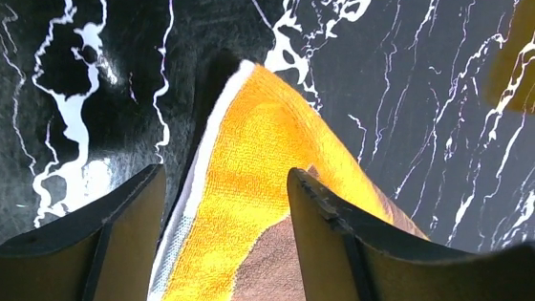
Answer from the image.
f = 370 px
Does the cloth located at (225, 292) lie closer than 4 cm to the tips of the claw?
A) Yes
B) No
B
